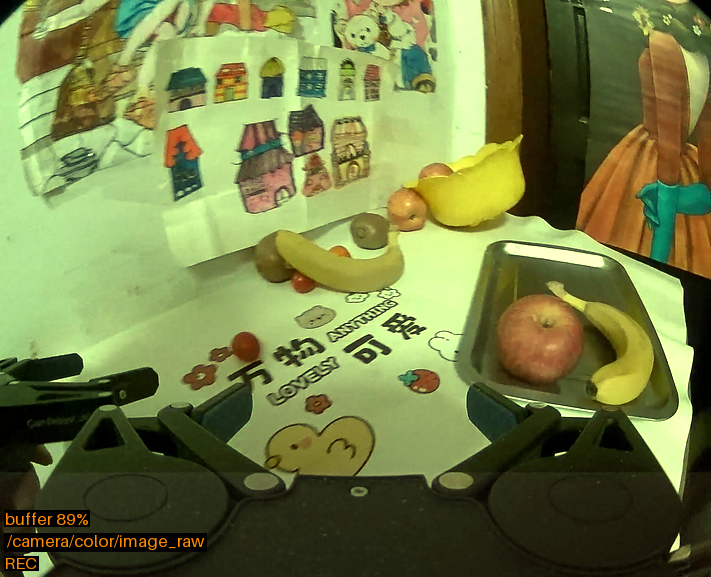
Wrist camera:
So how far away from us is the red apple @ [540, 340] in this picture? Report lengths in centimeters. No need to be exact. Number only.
21
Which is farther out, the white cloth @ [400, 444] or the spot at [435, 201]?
spot at [435, 201]
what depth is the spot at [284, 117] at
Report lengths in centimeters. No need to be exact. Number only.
35
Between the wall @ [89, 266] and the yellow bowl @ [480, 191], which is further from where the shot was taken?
yellow bowl
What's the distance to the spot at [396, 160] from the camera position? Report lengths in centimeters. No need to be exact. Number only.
52
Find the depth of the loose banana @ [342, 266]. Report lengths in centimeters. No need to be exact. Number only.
34
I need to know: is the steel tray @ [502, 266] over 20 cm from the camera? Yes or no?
Yes.
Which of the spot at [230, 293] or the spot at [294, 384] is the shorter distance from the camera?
spot at [294, 384]
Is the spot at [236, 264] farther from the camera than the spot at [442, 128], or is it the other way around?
spot at [442, 128]
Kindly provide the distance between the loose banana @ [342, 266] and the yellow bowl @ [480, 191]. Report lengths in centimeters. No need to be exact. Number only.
25
